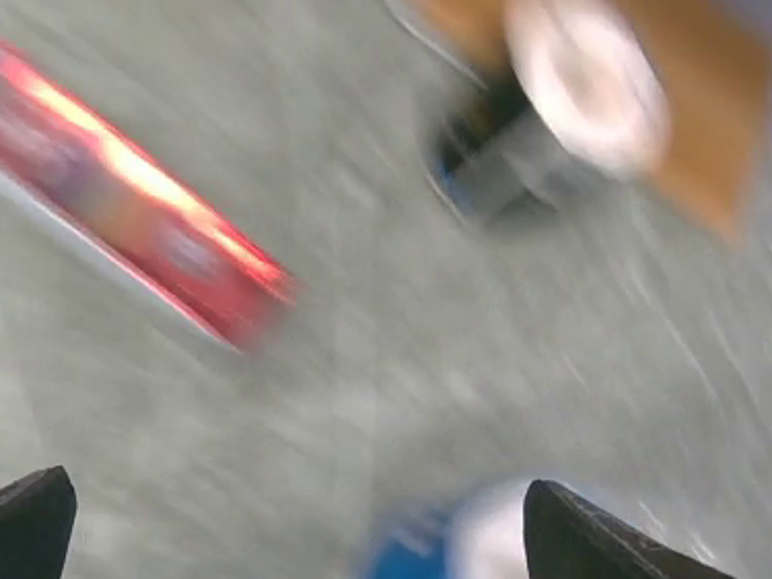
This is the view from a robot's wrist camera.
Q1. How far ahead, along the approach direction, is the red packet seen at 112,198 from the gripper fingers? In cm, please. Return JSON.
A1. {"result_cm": 24.8}

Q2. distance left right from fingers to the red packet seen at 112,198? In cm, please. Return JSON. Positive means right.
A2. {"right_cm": -10.4}

